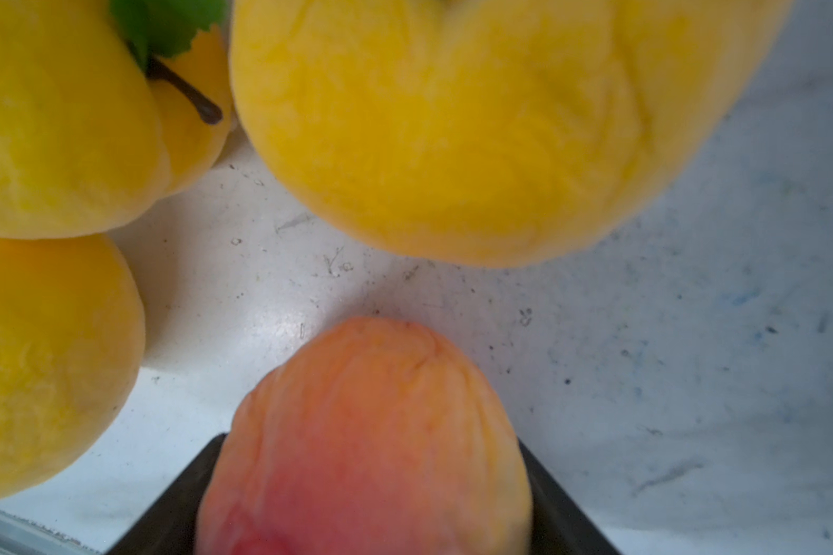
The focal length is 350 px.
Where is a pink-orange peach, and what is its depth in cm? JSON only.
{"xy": [367, 428], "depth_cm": 6.2}
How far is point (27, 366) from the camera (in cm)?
7.8
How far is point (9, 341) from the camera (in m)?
0.08
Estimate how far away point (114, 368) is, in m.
0.09
